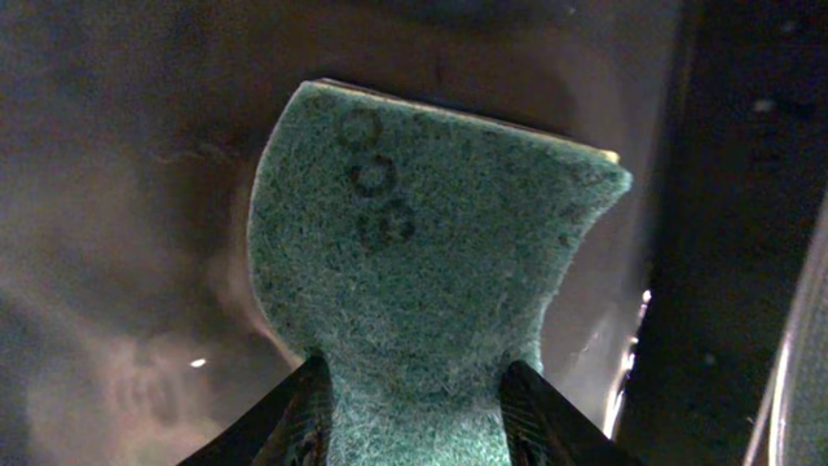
[request] Quick one: fingertip distance to the green sponge at <427, 207>? Answer in m.
[reply] 0.040 metres.
